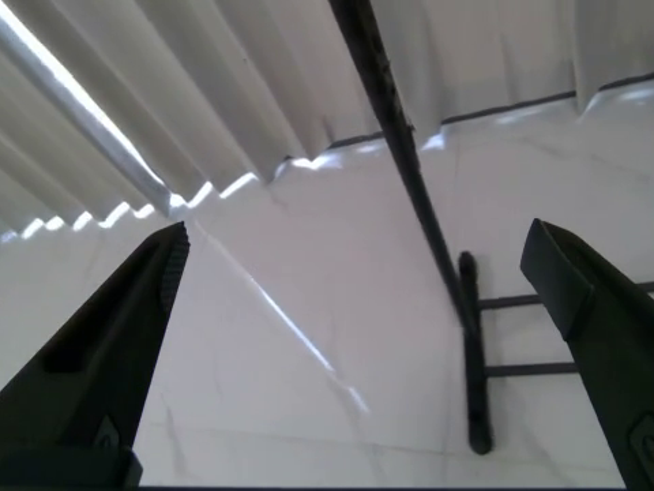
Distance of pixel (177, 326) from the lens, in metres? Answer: The camera is 1.217 metres from pixel (177, 326).
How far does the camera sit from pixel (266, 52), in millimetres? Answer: 1202 millimetres from the camera.
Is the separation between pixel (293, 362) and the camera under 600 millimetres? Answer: No
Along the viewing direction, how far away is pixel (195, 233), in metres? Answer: I'd estimate 1.430 metres.
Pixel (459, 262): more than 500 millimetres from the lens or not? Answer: Yes
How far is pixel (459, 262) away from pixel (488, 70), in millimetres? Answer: 558 millimetres or so.
